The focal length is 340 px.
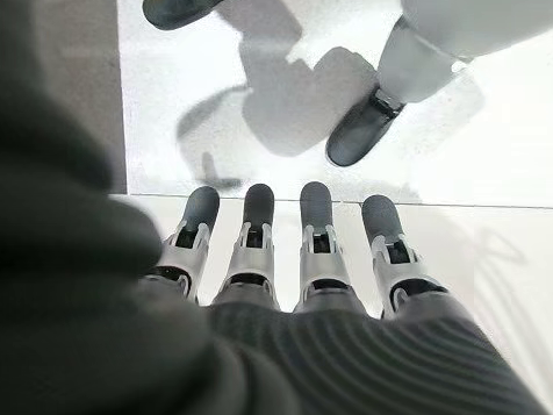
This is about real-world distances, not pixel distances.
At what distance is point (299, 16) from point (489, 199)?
1.305 feet

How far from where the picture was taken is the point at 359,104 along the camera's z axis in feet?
1.695

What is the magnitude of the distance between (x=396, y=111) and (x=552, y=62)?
0.793 feet

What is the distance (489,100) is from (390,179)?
0.591 feet

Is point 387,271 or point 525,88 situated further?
point 525,88

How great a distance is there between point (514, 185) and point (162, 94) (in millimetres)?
565

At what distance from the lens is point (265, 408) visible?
0.176 ft

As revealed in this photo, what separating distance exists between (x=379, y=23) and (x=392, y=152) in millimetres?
189

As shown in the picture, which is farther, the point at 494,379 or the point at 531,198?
the point at 531,198

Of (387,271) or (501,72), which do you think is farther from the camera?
(501,72)

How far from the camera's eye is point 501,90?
1.723 ft

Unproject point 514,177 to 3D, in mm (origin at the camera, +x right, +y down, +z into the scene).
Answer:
(351, -45, 531)

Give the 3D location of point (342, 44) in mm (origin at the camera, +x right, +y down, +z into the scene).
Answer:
(97, -243, 519)

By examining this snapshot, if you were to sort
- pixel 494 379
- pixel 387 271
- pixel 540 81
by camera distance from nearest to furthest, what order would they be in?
pixel 494 379 < pixel 387 271 < pixel 540 81

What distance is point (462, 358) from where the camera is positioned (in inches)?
2.60

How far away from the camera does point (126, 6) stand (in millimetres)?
550

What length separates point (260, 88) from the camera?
54.5 centimetres

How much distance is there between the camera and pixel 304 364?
0.062m

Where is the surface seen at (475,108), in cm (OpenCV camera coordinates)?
(29.7, -14.8, 53.1)

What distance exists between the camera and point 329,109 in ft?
1.751

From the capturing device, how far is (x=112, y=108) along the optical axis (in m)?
0.575

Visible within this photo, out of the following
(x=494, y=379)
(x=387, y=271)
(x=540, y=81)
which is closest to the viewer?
(x=494, y=379)

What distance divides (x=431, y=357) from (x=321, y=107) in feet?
1.658
